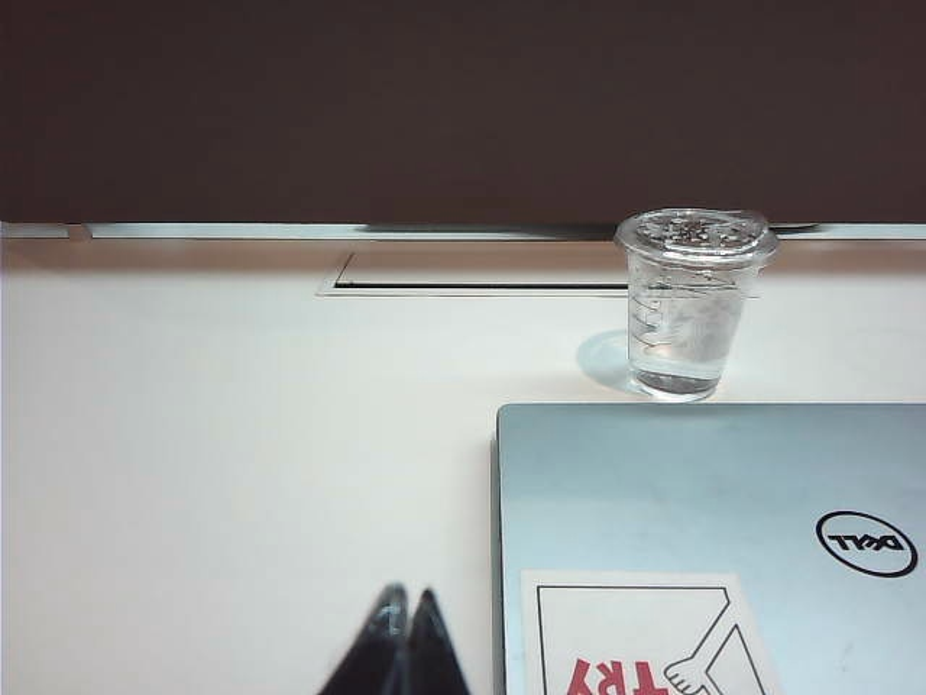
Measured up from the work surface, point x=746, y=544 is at 0.018 m.
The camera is 0.236 m above the work surface.
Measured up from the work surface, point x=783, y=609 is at 0.018 m.
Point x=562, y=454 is 0.018 m above the work surface.
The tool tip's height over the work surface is 0.158 m.
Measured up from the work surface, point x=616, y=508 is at 0.018 m.
